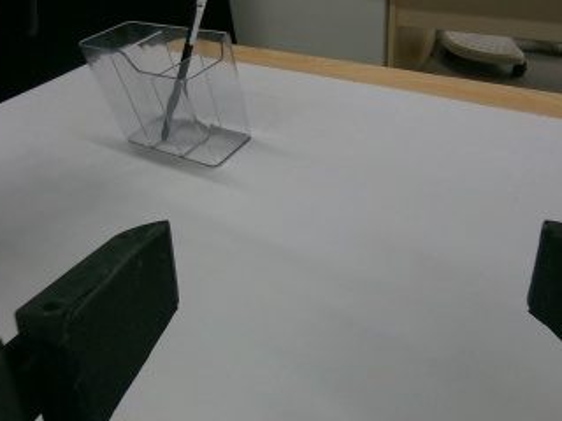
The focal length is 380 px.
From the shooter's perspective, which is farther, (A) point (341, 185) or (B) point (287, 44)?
(B) point (287, 44)

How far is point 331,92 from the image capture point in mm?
436

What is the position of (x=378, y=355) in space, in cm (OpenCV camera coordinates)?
(5.4, 8.0, 20.6)

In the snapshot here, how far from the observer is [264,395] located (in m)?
0.201

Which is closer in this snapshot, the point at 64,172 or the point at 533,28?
the point at 64,172

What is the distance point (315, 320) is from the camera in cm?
22.8

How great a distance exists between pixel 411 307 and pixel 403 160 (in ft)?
0.490

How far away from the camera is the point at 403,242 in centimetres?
26.0

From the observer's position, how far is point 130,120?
381 millimetres

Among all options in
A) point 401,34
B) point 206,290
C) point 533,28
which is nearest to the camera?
point 206,290

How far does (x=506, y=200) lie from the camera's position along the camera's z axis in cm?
27.4

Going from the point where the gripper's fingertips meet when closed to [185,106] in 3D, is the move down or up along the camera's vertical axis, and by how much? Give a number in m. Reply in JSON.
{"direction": "up", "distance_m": 0.091}

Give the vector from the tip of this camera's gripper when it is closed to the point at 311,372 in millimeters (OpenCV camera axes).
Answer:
(-3, 81, 94)

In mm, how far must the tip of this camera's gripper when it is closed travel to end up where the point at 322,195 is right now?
199

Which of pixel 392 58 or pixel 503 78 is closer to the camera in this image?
pixel 392 58

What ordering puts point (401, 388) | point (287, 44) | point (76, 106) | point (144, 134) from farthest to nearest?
point (287, 44)
point (76, 106)
point (144, 134)
point (401, 388)

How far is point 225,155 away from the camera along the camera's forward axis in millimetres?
361

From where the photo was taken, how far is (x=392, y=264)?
24.9cm

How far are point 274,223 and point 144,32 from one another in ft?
0.755

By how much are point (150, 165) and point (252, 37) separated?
4.811 feet

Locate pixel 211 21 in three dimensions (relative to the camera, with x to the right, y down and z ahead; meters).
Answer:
(-0.269, -0.744, 1.528)

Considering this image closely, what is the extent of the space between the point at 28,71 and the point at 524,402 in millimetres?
1327

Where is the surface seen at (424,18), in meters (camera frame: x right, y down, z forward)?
(0.514, -0.691, 1.320)

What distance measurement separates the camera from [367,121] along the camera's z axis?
379mm

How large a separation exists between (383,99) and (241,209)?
0.699ft

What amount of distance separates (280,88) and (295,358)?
1.105 ft

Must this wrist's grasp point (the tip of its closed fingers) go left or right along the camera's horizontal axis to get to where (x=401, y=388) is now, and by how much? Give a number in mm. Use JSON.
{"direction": "right", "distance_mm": 42}
